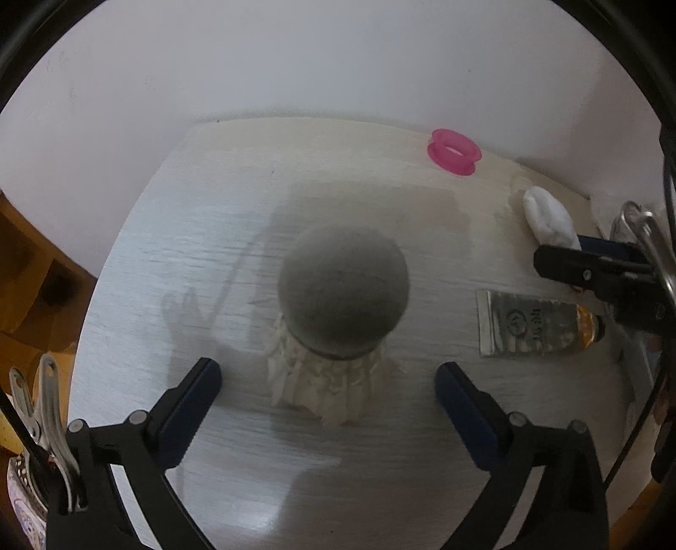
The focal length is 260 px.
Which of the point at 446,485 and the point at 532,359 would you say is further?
the point at 532,359

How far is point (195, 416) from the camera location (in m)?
0.083

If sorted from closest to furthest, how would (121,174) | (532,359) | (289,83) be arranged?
1. (532,359)
2. (289,83)
3. (121,174)

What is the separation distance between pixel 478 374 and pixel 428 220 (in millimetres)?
101

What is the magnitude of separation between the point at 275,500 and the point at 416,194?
205mm

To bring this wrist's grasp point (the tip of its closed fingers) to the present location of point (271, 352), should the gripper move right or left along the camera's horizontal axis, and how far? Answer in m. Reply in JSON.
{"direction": "left", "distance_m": 0.030}

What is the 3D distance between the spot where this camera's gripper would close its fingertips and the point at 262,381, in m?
0.037

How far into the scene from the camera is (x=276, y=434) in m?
0.111

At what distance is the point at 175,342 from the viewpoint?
0.125m

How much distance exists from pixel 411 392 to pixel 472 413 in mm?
48

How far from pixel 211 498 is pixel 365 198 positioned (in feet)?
0.667

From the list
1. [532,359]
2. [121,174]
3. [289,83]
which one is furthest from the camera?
[121,174]

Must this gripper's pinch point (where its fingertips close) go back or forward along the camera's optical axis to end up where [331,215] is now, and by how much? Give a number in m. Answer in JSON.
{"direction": "forward", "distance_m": 0.027}

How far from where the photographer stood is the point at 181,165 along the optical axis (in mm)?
176

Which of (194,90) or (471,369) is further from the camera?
(194,90)

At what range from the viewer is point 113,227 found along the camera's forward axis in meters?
0.406

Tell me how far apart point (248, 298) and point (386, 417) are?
0.095 metres

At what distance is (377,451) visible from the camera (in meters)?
0.109

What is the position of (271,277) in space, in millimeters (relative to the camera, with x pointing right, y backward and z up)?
(-33, -141, 7)

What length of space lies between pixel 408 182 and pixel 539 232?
4.32 inches

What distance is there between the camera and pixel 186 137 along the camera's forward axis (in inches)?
7.66

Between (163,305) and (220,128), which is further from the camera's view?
(220,128)

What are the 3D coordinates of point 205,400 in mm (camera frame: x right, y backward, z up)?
(-53, -93, -47)

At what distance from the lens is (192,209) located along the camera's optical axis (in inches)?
6.24

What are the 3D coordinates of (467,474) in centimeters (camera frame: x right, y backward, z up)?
(7.5, -10.2, -10.2)

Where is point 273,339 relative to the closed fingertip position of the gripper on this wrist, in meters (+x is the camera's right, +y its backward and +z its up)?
(-0.029, 0.002, 0.010)

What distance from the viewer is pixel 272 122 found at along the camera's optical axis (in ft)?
0.647
